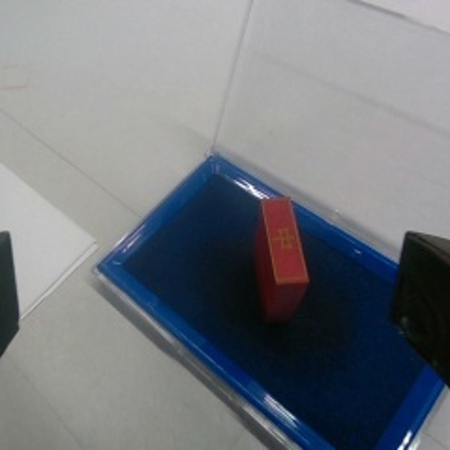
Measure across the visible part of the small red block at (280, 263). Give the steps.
True size ~ 4.7 cm
Opposite edges: (271, 197), (289, 320)
Size in the image = sqrt((289 - 271)**2 + (320 - 197)**2) = 124 px
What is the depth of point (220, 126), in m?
0.239
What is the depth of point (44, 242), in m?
0.213
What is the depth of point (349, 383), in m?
0.147
